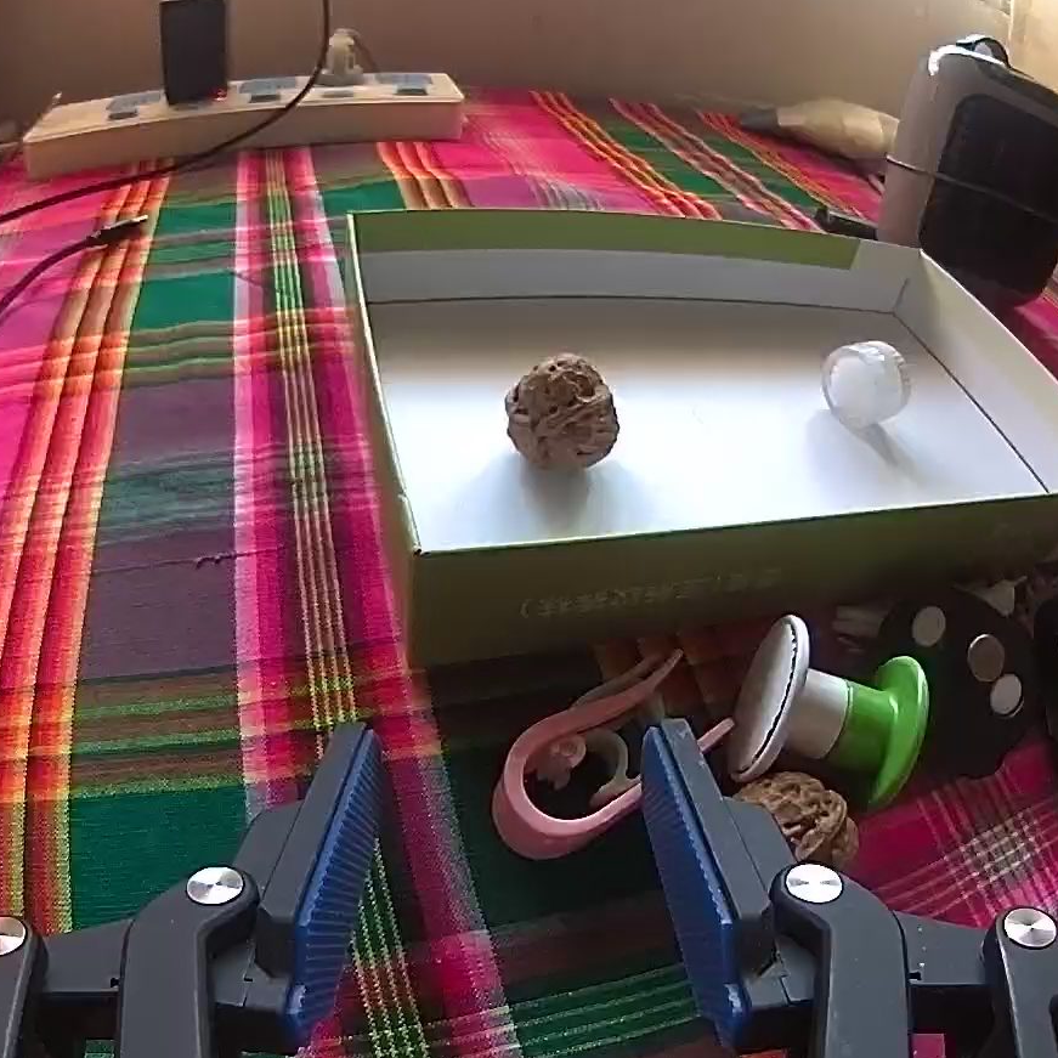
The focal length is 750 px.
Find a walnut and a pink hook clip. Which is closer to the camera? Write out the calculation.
Walnut: at (561, 408), depth ~ 18.2 cm
Pink hook clip: at (518, 799), depth ~ 12.0 cm
Compare the depths: 12.0 < 18.2
Answer: pink hook clip
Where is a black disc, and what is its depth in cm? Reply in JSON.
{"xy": [972, 673], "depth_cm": 14.2}
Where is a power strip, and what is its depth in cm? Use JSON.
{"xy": [244, 112], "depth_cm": 33.6}
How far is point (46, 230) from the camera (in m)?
0.275
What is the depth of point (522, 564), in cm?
13.4
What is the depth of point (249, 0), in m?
0.416
